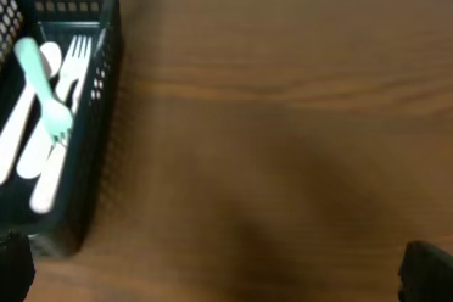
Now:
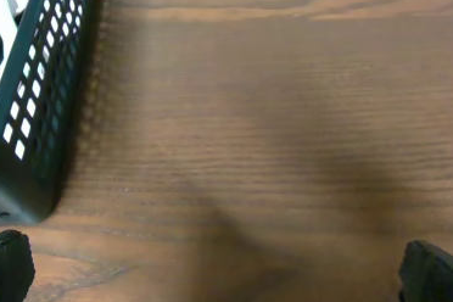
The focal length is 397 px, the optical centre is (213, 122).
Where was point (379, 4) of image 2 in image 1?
[340, 98]
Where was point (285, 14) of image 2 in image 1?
[266, 99]
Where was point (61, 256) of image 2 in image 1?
[82, 286]
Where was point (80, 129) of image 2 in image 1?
[100, 184]
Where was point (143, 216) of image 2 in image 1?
[146, 259]
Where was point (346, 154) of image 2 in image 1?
[301, 222]
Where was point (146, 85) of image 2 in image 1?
[153, 151]
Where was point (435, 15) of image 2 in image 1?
[381, 112]
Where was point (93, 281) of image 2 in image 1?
out of view
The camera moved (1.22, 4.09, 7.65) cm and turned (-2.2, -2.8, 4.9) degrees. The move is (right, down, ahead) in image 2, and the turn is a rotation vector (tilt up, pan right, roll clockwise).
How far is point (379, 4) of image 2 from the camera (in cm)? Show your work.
In image 1: (340, 98)
Lens distortion: small
Without the rotation = (340, 98) rotated by (2.2, 2.8, -4.9) degrees = (359, 70)
Disparity in y = 70 - 4 = 66 px
Pixels from centre = 70 - 122 = -52 px
Depth = (focal length × move down - pixels from centre × move ahead) / disparity = (397 × 4.09 - (-52) × 7.65) / 66 = (1623.73 - (-397.8)) / 66 = 2021.53 / 66 = 30.6 cm
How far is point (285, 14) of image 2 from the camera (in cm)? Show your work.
In image 1: (266, 99)
Lens distortion: small
Without the rotation = (266, 99) rotated by (2.2, 2.8, -4.9) degrees = (283, 78)
Disparity in y = 78 - 14 = 64 px
Pixels from centre = 78 - 122 = -44 px
Depth = (focal length × move down - pixels from centre × move ahead) / disparity = (397 × 4.09 - (-44) × 7.65) / 64 = (1623.73 - (-336.6)) / 64 = 1960.33 / 64 = 30.6 cm
